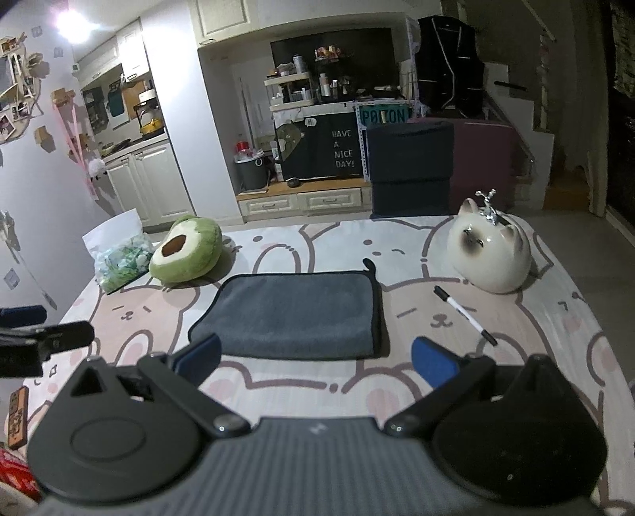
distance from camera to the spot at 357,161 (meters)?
2.087
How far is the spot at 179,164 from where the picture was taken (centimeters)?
213.7
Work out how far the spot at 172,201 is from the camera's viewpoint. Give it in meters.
2.404
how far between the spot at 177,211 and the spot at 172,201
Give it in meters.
0.112
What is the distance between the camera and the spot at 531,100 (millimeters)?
1463
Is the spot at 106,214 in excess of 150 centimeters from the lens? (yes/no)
no
